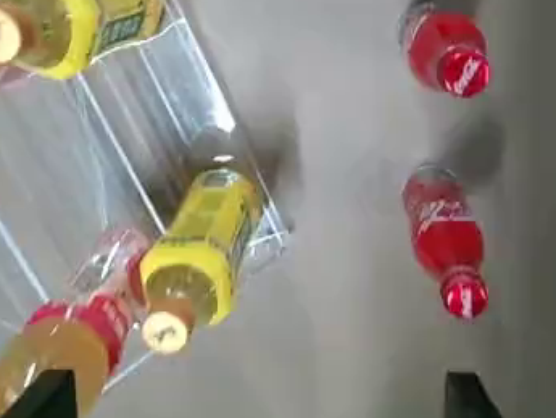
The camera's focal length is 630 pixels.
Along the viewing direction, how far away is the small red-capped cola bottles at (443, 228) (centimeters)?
Roughly 45.1 cm
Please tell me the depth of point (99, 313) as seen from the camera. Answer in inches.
Roughly 16.4 in
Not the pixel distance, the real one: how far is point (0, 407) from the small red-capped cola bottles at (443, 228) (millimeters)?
Roughly 308 mm
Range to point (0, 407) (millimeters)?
Roughly 368 mm
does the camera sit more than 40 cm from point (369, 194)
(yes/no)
Yes
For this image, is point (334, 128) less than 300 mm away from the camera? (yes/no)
No
